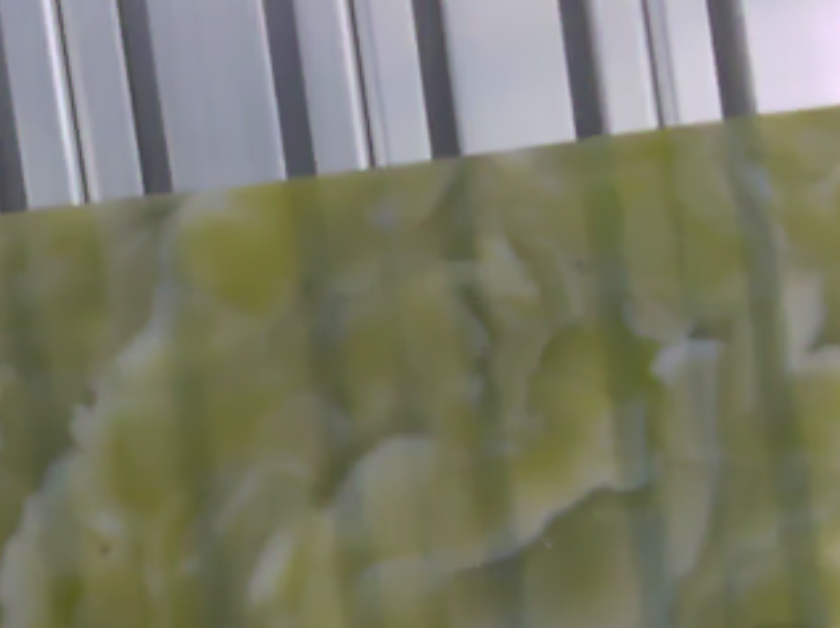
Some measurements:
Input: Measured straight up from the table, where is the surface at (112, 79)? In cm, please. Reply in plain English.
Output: It's 0.0 cm up.
